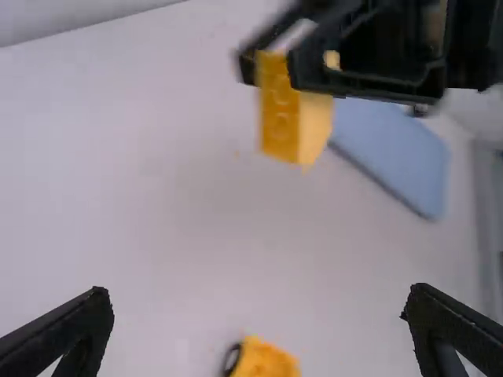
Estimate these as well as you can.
Q: remaining TCP advance to the yellow block?
A: 0.073 m
Q: which way in the cam pic up or down so the jaws face the yellow block
A: Up
Q: How far across, left or right, is the yellow block from the jaws?
A: Right by 0.013 m
